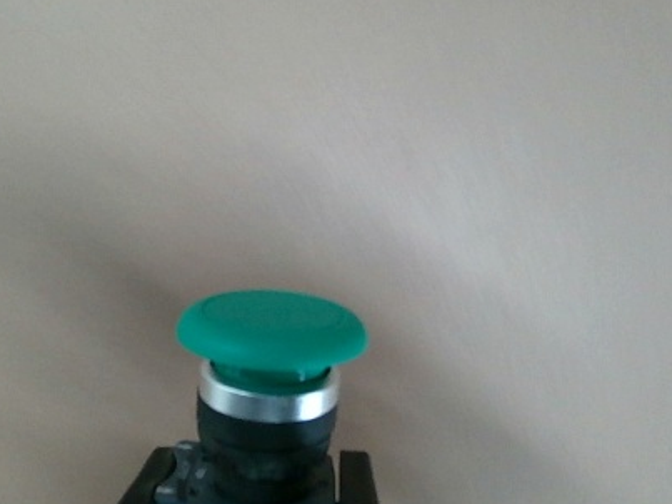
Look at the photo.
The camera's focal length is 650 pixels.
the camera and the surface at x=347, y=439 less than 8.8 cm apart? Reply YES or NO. NO
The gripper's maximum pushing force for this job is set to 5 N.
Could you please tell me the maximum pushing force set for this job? It is 5 N.
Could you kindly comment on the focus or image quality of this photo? The image is somewhat soft and grainy, with a blurry, plain background.
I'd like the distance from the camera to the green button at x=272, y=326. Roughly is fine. 13 cm
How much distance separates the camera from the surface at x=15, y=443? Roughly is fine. 21 cm
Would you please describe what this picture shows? The picture shows a green mushroom-shaped push button with a silver collar on a black base, in front of a plain, pale greyish-beige surface.
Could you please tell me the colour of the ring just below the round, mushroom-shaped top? The ring is silver.
